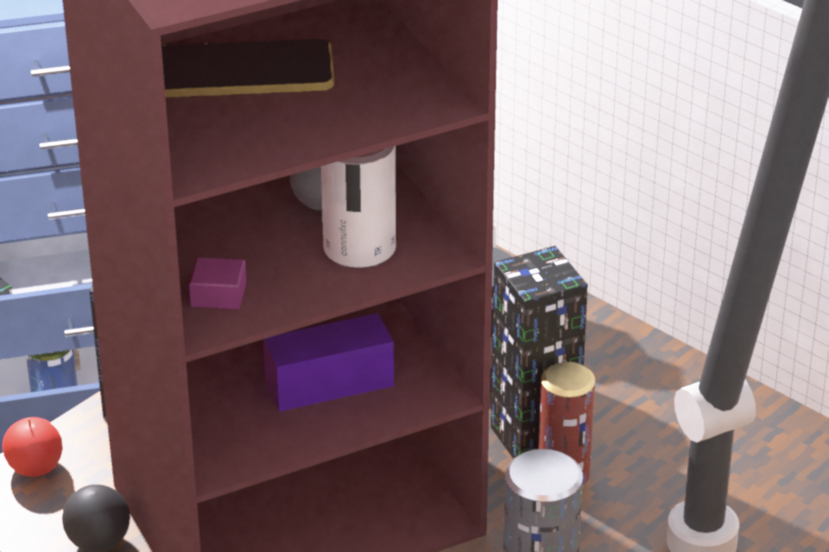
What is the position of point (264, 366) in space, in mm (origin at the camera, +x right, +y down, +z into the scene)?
(-145, 88, 2300)

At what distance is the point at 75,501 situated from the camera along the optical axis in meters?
2.310

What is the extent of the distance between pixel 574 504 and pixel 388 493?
22.4cm

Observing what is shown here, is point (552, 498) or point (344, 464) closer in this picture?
point (552, 498)

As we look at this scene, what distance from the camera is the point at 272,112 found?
2.056m

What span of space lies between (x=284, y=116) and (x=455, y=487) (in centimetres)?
50.7

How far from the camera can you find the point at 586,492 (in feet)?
7.906

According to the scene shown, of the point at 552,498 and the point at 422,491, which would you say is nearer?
the point at 552,498

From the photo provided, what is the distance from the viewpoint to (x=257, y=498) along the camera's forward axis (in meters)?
2.392

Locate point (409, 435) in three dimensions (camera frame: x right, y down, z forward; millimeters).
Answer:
(-5, 166, 2465)

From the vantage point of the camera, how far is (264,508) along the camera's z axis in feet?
7.812

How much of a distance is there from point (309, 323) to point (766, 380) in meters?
0.651

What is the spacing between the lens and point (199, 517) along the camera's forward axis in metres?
2.371

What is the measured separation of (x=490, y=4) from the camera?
6.529ft

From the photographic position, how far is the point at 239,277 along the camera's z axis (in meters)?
2.097

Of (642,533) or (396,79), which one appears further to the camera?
(642,533)

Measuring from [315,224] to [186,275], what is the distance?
138 millimetres
